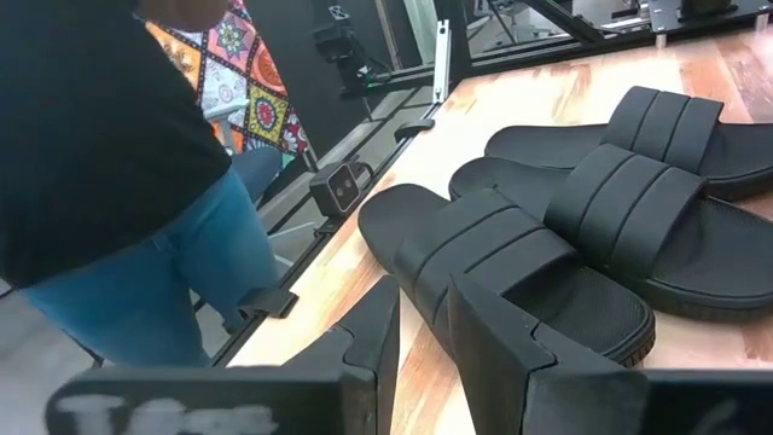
For the fingers to line up with the slides located at (544,254), the hand should shift 8.0 centimeters to the right.
The slides located at (544,254) lies ahead of the gripper tips, along the gripper axis, by 11.2 centimeters.
